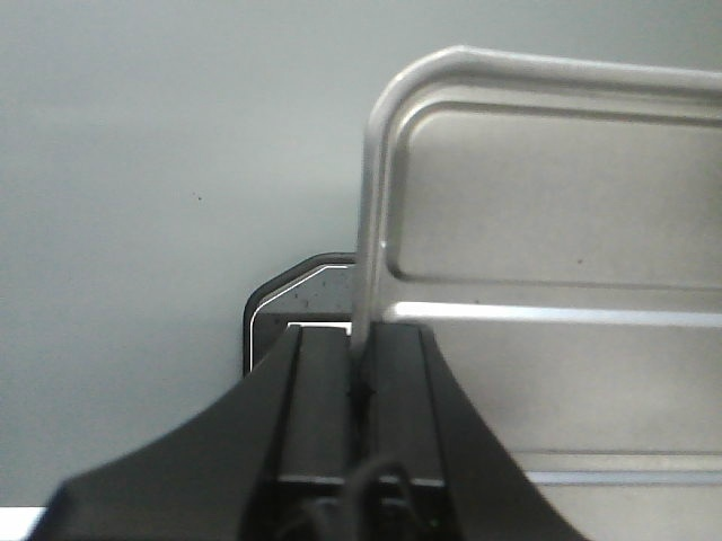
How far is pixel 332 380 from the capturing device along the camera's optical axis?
0.103m

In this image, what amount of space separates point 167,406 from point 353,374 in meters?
0.995

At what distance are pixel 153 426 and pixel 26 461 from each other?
0.245 meters

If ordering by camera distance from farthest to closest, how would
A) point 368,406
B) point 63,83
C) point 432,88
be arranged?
point 63,83 → point 432,88 → point 368,406

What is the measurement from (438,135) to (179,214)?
34.73 inches

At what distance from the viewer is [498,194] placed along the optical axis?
125mm

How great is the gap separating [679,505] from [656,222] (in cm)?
9.6

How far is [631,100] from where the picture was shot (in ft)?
0.432

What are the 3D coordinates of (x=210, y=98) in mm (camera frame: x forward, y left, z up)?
(934, 232, 246)

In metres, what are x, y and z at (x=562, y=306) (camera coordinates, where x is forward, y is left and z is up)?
(0.137, -0.053, -0.015)

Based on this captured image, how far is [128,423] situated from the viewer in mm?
1009

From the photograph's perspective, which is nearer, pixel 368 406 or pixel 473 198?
pixel 368 406

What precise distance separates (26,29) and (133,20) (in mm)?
195

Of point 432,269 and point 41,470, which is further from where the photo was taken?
point 41,470

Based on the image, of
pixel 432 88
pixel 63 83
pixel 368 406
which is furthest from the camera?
pixel 63 83

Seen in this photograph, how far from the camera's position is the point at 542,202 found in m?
0.127

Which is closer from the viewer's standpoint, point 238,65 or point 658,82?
point 658,82

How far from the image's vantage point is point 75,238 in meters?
0.952

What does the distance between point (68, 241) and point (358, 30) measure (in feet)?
2.037

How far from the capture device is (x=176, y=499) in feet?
0.208

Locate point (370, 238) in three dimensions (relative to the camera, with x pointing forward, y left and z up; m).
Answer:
(0.124, -0.005, 0.001)

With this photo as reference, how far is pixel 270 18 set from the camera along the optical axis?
947 mm

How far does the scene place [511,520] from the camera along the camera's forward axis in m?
0.064
